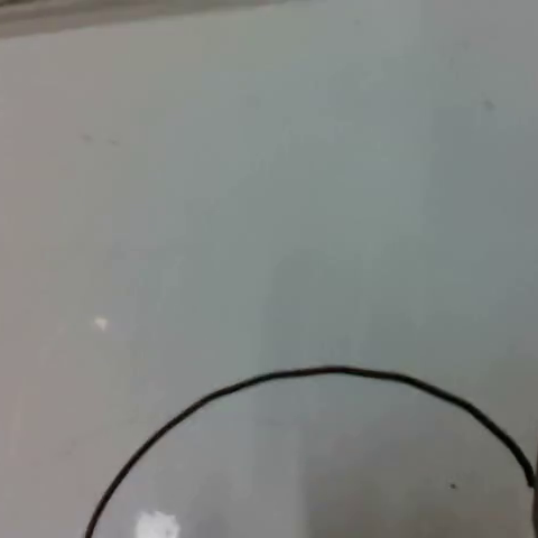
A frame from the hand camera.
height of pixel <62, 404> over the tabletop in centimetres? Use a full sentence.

Measured up from the tabletop, pixel <62, 404> is at 0.0 centimetres.

